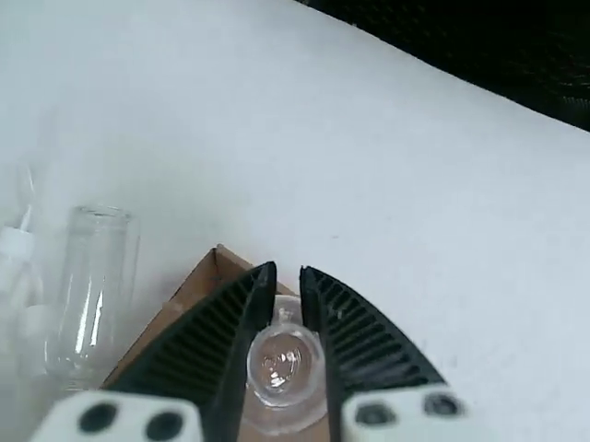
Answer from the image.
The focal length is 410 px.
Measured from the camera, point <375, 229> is 0.315 meters away.
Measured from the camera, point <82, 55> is 0.369 meters away.
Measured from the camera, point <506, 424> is 0.261 meters away.
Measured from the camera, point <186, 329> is 0.100 meters away.
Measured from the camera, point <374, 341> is 0.098 meters away.
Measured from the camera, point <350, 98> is 0.380 meters away.
